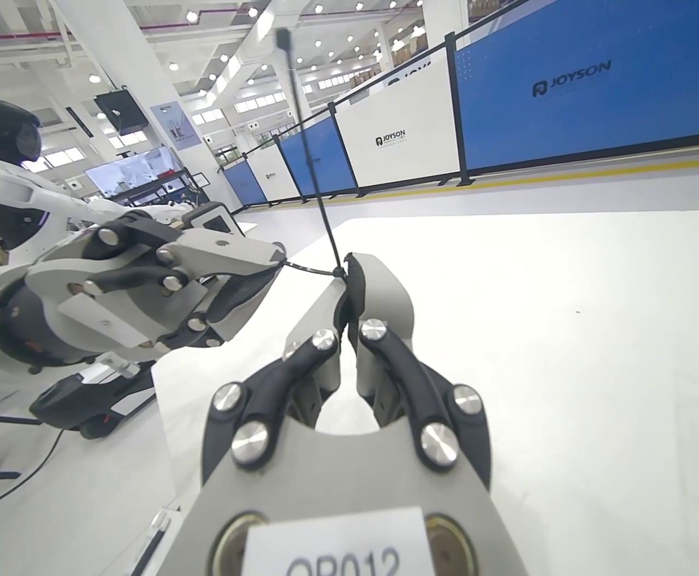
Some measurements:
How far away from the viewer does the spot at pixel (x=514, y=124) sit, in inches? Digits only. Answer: 75.3
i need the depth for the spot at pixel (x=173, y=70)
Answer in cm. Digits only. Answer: 487.5
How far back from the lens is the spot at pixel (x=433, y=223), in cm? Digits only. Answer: 52.2
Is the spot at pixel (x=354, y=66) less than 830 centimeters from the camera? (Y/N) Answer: Y
